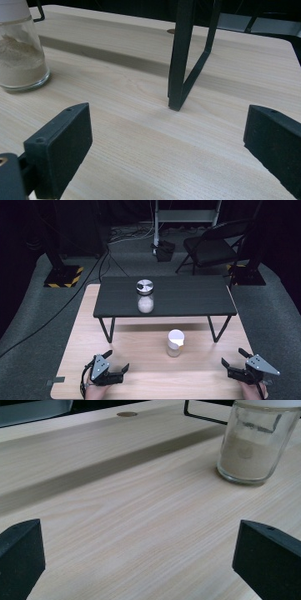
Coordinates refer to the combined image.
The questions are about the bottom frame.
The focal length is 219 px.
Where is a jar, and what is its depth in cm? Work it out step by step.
Position in the image: (253, 445)
Edges: (227, 425), (285, 445)
Size in the image = sqrt((285 - 227)**2 + (445 - 425)**2) = 61 px
Physical size ~ 5.0 cm
Distance = focal length * physical size / size in the image = 219 * 5.0 / 61 = 18.0 cm
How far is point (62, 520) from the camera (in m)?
0.17
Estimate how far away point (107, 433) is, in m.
0.34
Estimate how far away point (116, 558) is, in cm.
14.1
